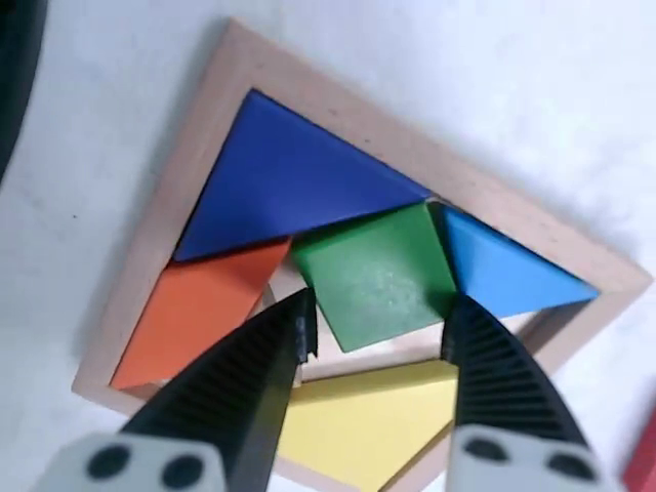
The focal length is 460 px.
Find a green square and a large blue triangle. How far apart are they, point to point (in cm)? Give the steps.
Green square: pixel (379, 274), depth ≈ 12.6 cm
Large blue triangle: pixel (285, 178), depth ≈ 11.3 cm
Offset in the image plane ≈ 3.4 cm
Depth offset = 12.6 - 11.3 = 1.3 cm
Total distance = √(offset in the image plane² + depth offset²) = √(3.4² + 1.3²) = 3.6 cm
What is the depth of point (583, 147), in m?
0.111
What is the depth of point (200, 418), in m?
0.086
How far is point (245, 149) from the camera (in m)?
0.110
